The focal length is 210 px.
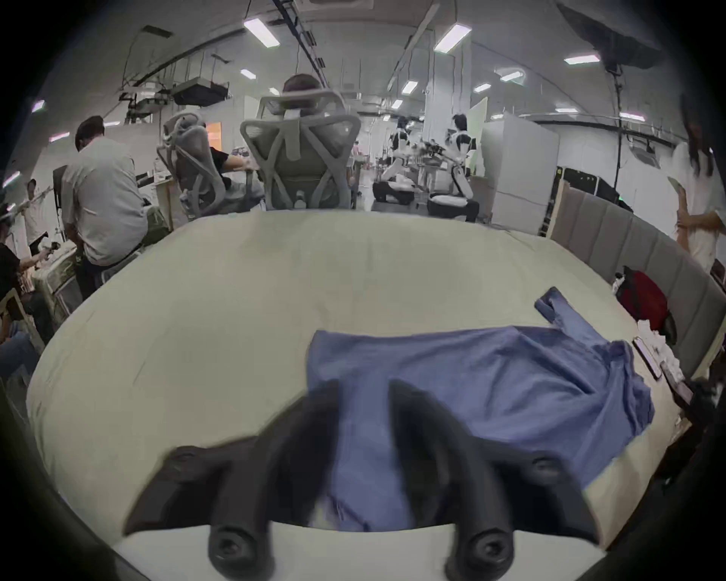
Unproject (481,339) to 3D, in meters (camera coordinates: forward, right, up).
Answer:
(0.277, 0.170, -0.069)

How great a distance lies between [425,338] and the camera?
0.932 feet

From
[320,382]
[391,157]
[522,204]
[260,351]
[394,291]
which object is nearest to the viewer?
[320,382]

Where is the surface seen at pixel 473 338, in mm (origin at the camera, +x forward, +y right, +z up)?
(279, 156, -68)

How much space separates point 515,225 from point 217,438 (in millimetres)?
3647

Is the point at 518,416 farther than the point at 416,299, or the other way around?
the point at 416,299

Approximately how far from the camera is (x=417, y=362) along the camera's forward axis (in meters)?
0.252

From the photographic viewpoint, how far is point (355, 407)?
7.86 inches

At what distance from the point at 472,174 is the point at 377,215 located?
292.3 cm

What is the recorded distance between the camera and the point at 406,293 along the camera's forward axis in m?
0.386

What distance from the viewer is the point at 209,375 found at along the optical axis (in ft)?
0.692

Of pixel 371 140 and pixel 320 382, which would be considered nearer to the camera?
pixel 320 382

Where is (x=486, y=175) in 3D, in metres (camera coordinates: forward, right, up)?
(2.630, 1.870, 1.767)

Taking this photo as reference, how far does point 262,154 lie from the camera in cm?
76.4

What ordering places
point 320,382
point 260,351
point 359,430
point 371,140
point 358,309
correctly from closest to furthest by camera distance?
point 359,430
point 320,382
point 260,351
point 358,309
point 371,140

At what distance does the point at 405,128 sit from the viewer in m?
2.819

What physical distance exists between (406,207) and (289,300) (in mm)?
3195

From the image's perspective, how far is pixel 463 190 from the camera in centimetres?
252.6

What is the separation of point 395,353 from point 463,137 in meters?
2.930

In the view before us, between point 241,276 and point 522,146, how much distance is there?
3.448m

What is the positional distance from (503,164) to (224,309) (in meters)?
3.329

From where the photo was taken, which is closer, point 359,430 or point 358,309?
point 359,430

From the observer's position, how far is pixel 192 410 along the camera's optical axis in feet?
0.548
